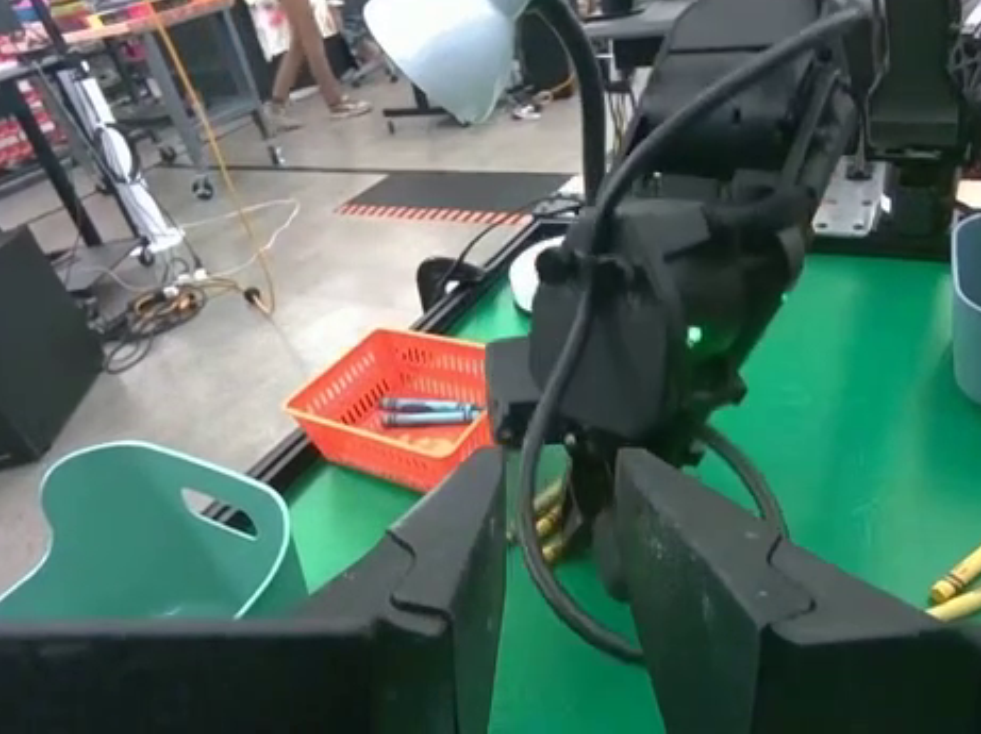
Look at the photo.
- Is the teal bin at (145, 560) neither left of the centre nor in the exact middle of the photo?
= no
- Suppose the teal bin at (145, 560) gets flicked horizontally so it crosses the whole picture before leaving. Does it go right or left?
= right
